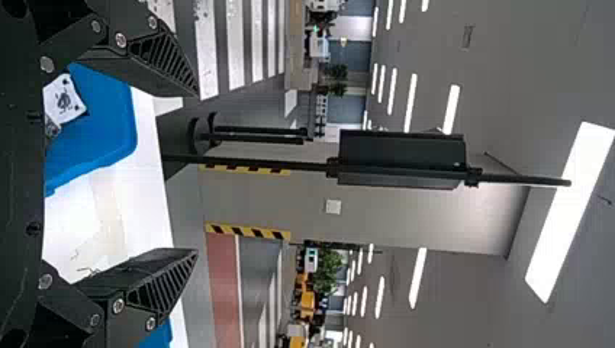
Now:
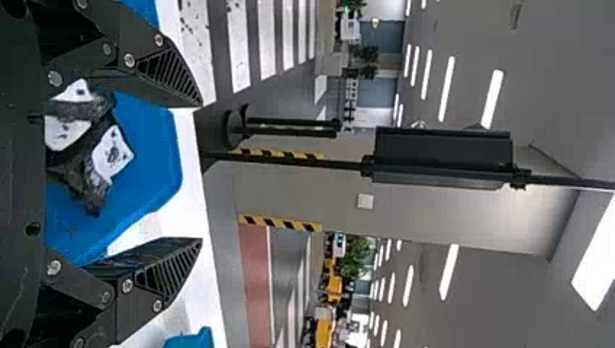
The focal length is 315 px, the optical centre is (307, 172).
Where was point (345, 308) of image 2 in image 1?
[319, 324]
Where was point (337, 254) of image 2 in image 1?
[309, 269]
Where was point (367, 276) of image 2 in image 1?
[340, 291]
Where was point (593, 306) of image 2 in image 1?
[544, 299]
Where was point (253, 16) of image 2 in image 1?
[221, 27]
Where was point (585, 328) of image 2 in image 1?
[537, 320]
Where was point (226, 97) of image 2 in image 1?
[193, 105]
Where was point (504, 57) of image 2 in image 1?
[459, 73]
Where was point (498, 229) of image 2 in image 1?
[458, 231]
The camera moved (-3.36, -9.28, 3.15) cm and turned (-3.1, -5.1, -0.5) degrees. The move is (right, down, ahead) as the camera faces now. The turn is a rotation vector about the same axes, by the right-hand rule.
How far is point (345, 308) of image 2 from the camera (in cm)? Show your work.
Match in image 1: (319, 324)
Lens distortion: small
Corrected for the turn = (319, 324) rotated by (3.1, 5.1, 0.5) degrees = (345, 305)
Parallax in y = 305 − 308 = -3 px, too small to triangulate
Depth ≈ 1064.3 cm
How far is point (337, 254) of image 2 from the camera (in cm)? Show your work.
Match in image 1: (309, 269)
Lens distortion: small
Corrected for the turn = (309, 269) rotated by (3.1, 5.1, 0.5) degrees = (336, 251)
Parallax in y = 251 − 254 = -3 px, too small to triangulate
Depth ≈ 1048.3 cm
